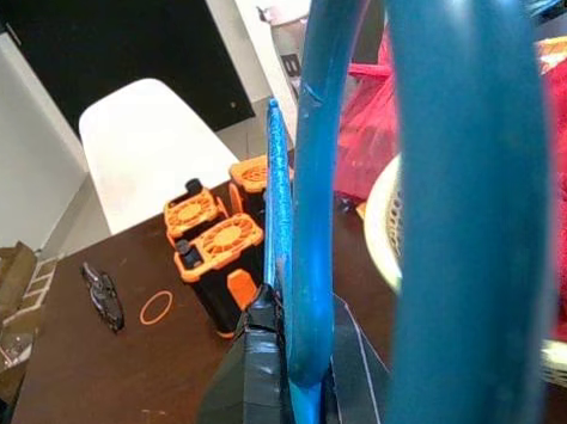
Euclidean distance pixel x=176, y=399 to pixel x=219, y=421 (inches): 14.8
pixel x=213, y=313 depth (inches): 17.1
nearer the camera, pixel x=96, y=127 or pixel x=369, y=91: pixel x=369, y=91
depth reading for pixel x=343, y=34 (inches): 2.5
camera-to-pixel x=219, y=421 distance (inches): 2.6
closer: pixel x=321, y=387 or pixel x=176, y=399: pixel x=321, y=387
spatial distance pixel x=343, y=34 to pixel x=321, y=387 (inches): 1.9
